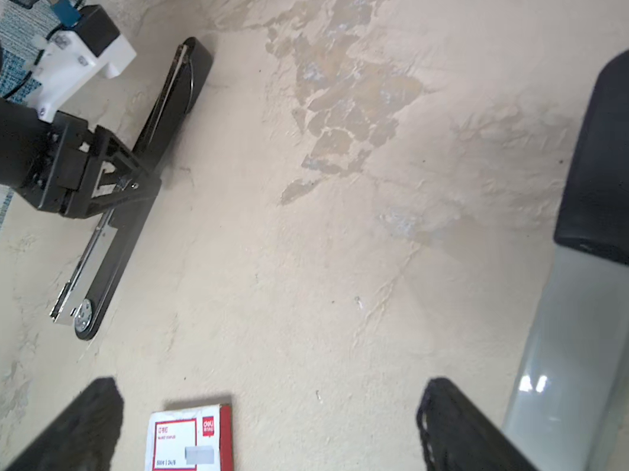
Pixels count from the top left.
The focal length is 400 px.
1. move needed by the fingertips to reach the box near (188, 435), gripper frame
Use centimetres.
5 cm to the left, 17 cm down and 10 cm forward from the fingertips.
